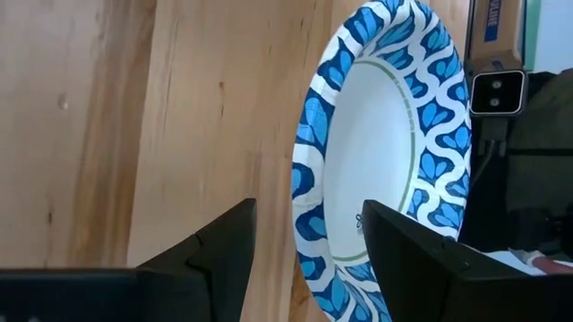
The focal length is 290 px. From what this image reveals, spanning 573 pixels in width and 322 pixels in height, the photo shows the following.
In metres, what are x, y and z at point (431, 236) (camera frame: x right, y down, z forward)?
(0.037, 0.019, 0.074)

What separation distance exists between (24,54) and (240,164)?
8.3 centimetres

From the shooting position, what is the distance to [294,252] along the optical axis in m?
0.167

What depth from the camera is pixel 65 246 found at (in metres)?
0.095

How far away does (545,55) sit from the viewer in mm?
2854

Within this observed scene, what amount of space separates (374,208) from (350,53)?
64 millimetres

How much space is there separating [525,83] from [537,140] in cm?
41.3

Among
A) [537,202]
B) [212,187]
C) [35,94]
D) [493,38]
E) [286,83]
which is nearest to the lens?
[35,94]

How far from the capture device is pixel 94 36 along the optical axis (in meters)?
0.096

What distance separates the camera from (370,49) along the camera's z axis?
162 millimetres

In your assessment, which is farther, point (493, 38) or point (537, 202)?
point (493, 38)

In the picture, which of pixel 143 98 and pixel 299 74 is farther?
pixel 299 74

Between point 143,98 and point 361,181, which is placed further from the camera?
point 361,181

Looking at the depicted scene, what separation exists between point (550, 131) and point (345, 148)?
0.633m

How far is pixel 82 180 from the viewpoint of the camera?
0.097 metres

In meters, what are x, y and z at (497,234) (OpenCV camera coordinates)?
(0.444, 0.151, 0.611)

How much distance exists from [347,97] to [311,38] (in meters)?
0.042

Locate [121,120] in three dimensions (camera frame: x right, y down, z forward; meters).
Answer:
(-0.060, -0.016, 0.103)

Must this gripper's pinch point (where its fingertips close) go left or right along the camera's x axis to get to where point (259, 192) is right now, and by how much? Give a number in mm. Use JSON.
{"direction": "left", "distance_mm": 25}

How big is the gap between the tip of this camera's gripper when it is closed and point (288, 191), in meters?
0.052

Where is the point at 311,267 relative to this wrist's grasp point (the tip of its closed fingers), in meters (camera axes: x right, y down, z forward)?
(-0.001, 0.022, 0.005)

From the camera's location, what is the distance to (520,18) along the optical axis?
2540mm

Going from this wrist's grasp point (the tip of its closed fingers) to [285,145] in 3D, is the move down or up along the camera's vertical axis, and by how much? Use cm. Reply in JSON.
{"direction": "up", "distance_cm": 2.9}

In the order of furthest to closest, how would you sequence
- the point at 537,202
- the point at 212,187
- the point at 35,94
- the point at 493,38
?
the point at 493,38 > the point at 537,202 > the point at 212,187 > the point at 35,94

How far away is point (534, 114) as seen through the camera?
2.020ft

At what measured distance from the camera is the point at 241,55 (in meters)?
0.134
